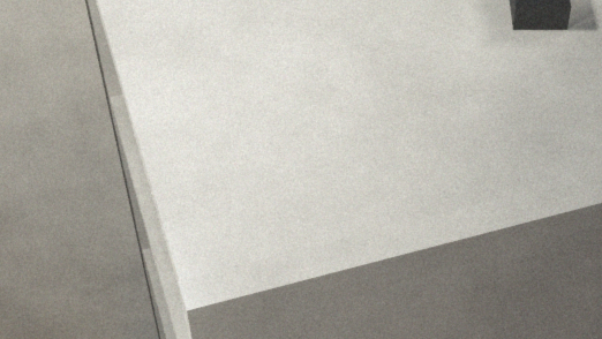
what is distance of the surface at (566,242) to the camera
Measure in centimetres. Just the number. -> 47.2
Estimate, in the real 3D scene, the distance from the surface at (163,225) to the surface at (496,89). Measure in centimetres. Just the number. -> 15.4
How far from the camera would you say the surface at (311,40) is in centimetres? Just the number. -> 53.2
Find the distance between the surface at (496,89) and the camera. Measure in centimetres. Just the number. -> 50.6
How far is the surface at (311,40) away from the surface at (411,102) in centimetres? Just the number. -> 5.9
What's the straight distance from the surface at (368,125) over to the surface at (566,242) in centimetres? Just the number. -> 9.4
